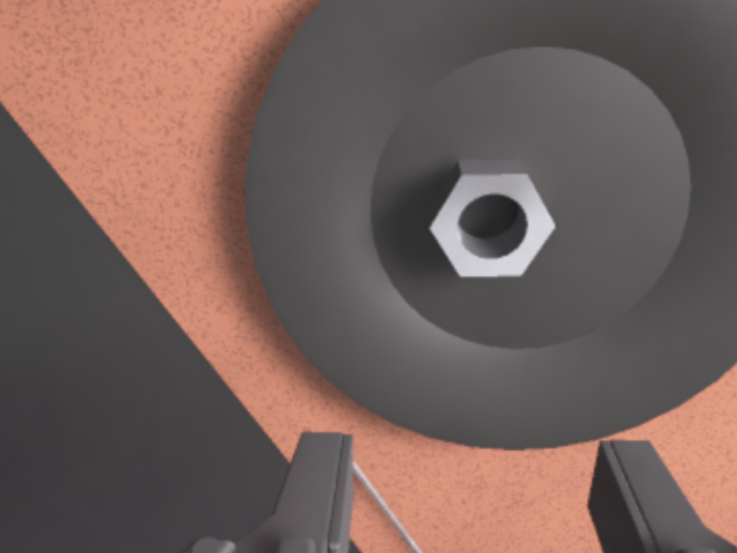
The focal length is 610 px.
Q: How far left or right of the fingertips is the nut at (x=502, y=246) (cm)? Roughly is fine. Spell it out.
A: two centimetres to the right
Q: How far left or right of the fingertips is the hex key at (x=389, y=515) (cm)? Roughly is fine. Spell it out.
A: two centimetres to the left
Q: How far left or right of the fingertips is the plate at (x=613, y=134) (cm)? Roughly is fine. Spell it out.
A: six centimetres to the right
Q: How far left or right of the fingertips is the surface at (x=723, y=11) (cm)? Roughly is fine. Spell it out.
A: nine centimetres to the right
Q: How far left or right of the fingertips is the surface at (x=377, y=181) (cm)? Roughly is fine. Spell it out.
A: three centimetres to the left
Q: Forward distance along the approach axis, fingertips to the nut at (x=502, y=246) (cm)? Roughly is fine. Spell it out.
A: ten centimetres
